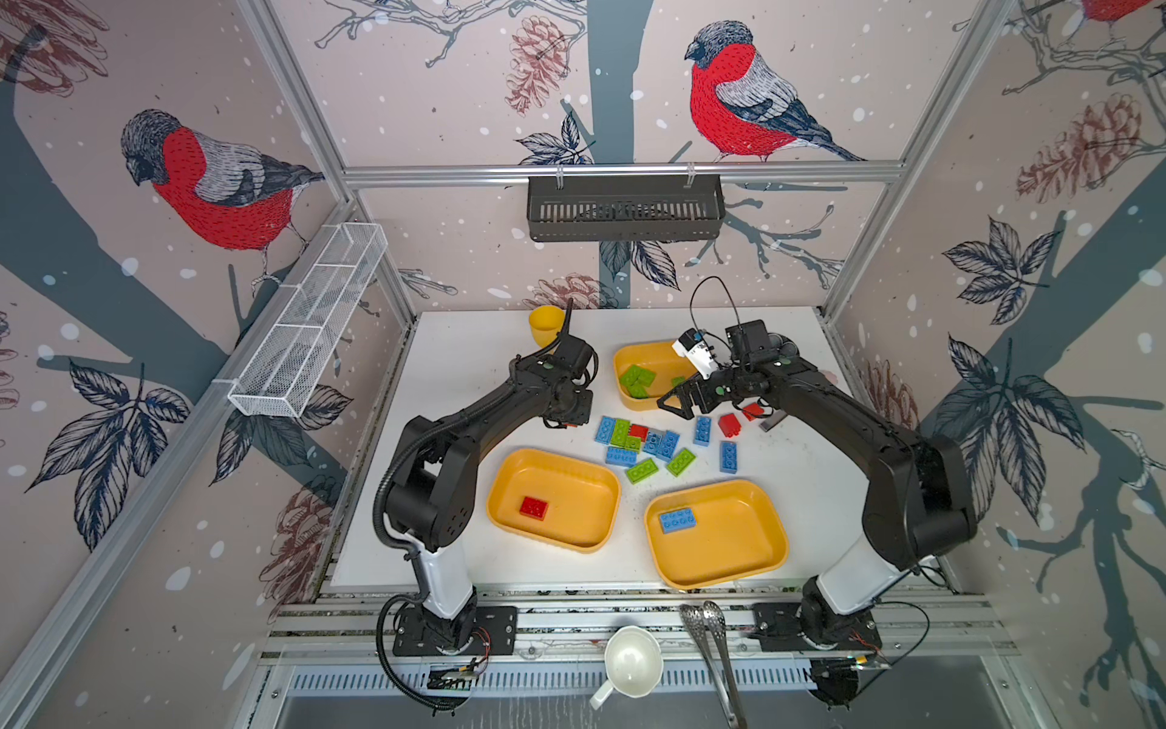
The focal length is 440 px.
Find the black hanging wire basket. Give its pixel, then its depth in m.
(571, 209), 1.103 m
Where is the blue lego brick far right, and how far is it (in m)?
(728, 449), 0.956 m
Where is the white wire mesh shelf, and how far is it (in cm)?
(276, 379), 71.2 cm
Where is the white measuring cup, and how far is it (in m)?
(634, 661), 0.708 m
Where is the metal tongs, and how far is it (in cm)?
(707, 622), 70.4 cm
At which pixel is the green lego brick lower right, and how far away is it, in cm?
(682, 458), 95.0 cm
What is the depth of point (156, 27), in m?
0.693
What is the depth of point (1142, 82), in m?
0.535
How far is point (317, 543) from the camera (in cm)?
88.4
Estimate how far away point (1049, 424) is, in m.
0.648
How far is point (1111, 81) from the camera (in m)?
0.570
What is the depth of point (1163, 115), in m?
0.515
